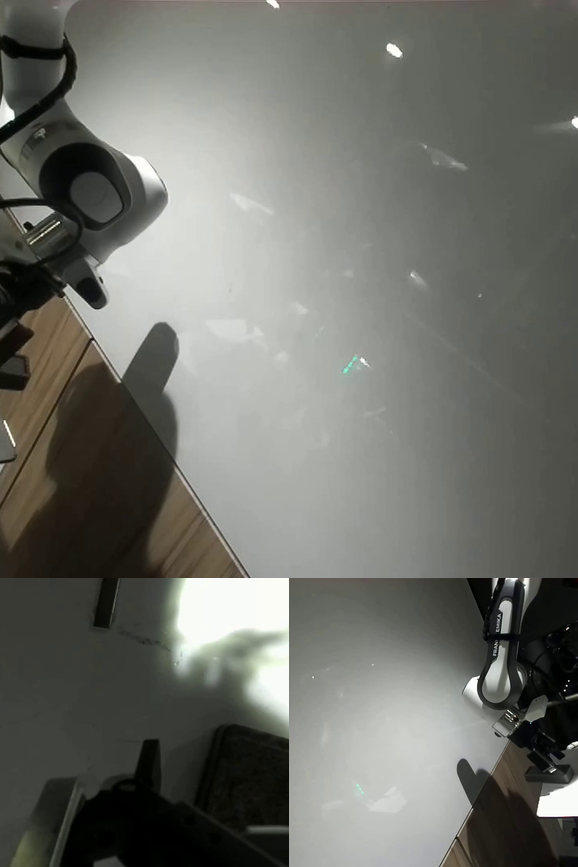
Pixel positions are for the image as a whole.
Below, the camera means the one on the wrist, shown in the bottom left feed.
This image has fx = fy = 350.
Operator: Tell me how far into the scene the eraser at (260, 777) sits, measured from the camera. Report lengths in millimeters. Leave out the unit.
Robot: 163
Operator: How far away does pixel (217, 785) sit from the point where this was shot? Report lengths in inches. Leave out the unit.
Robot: 6.5
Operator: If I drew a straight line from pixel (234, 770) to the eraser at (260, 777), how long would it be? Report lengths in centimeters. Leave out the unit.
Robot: 1.3
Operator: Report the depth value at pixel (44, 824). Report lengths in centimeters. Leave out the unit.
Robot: 10.0
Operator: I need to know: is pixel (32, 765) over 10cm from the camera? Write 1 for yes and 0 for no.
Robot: 1
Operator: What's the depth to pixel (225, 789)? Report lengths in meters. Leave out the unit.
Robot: 0.165
